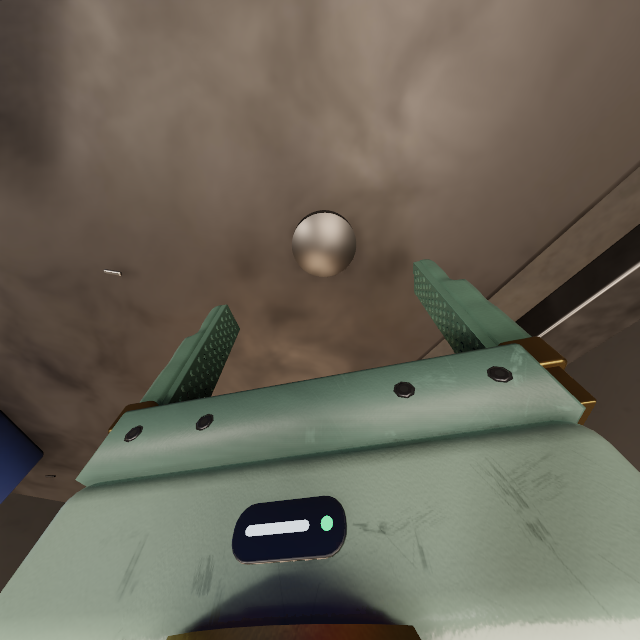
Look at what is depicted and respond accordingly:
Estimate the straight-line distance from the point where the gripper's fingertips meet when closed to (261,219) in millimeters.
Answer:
60

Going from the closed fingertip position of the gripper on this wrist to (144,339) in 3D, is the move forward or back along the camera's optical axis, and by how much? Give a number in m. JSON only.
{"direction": "forward", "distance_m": 0.054}

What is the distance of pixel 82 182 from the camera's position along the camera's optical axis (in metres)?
0.142

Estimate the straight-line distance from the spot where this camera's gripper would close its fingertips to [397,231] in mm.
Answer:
66

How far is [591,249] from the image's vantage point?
3.071 feet

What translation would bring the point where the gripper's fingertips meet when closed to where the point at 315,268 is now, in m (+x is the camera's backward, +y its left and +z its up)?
(-0.009, 0.003, 0.020)

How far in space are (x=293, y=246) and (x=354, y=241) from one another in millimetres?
38

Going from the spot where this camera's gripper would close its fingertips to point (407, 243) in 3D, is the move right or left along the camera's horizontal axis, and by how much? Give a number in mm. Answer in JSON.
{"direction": "right", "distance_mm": 57}

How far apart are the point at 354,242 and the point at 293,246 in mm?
38

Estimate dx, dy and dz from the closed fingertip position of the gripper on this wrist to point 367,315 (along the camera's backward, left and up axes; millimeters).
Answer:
(-43, -37, -10)

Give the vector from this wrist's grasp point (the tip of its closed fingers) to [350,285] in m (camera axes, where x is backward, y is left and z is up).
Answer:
(-0.028, -0.022, 0.012)

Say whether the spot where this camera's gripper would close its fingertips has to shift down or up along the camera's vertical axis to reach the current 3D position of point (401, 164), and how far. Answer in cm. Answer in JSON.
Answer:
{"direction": "up", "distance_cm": 7.3}

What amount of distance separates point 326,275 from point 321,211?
0.128 feet

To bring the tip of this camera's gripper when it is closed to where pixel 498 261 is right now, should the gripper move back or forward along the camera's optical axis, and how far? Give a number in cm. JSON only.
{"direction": "forward", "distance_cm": 1.9}

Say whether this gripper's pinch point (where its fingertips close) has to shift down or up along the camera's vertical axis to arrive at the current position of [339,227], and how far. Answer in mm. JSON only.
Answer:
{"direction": "up", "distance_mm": 41}

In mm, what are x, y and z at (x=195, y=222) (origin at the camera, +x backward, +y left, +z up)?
(-155, 77, 60)

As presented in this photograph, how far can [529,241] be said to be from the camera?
0.163 metres

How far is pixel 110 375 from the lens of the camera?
0.230 meters

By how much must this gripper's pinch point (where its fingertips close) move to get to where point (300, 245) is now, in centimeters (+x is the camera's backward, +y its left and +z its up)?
(-0.1, 1.2, 3.2)

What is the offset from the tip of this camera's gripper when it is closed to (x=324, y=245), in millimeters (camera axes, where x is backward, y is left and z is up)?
(2, -3, 31)
